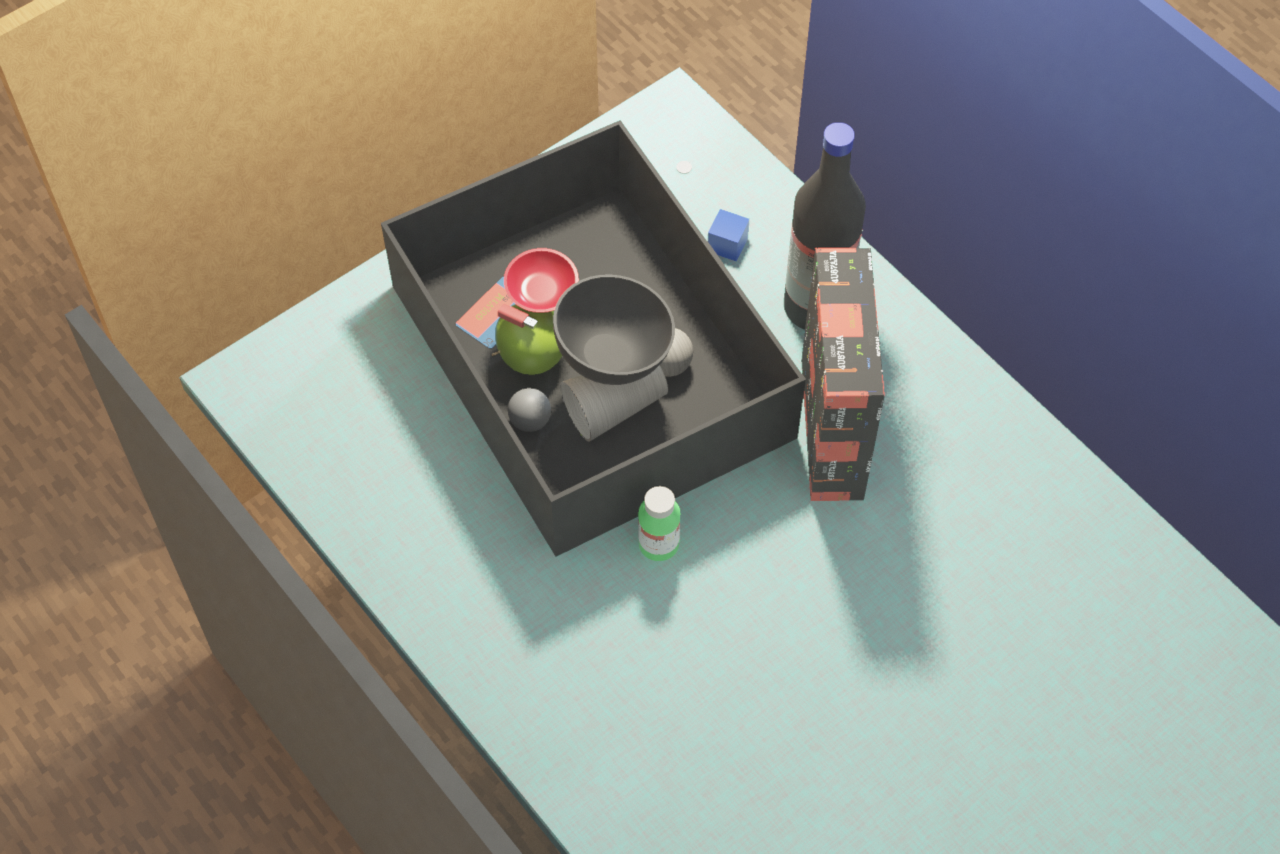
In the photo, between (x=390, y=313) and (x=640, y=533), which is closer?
(x=640, y=533)

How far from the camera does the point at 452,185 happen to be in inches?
103.89

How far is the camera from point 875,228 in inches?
108.88

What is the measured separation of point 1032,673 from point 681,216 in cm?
62.1

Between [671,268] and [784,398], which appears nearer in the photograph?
[784,398]

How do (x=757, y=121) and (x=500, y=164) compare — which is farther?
(x=757, y=121)

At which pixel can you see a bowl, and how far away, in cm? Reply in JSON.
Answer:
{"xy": [539, 279], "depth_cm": 217.9}

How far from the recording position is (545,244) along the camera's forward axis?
7.559ft

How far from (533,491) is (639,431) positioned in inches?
6.87

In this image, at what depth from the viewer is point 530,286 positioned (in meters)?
2.174

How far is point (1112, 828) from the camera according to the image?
194.1 cm

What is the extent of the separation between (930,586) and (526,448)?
45.9 centimetres

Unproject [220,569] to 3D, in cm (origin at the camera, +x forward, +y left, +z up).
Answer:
(215.5, 45.5, -15.5)

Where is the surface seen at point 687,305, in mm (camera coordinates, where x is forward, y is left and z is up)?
(2260, -54, 138)

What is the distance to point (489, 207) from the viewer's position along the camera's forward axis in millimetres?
2245

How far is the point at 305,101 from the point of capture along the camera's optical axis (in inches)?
91.35

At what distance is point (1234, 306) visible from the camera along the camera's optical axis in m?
2.206

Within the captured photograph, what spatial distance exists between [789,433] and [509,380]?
318mm
